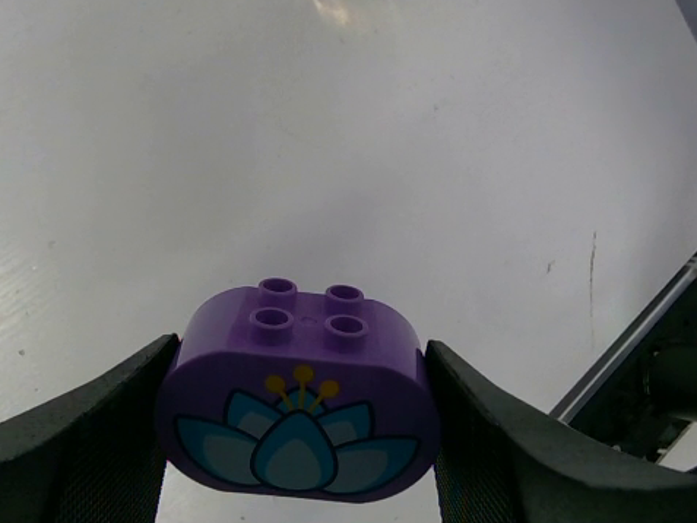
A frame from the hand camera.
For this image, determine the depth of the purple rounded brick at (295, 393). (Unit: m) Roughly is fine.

~0.11m

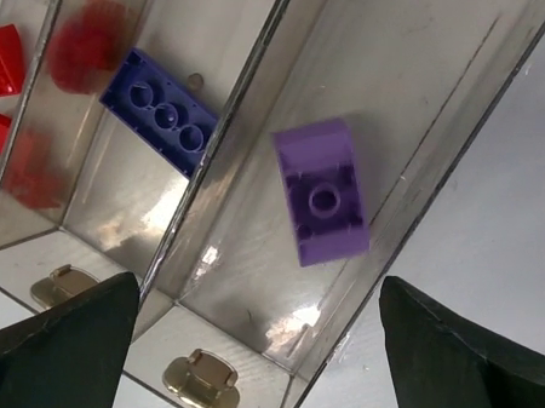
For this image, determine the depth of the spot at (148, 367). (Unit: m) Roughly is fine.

~0.21m

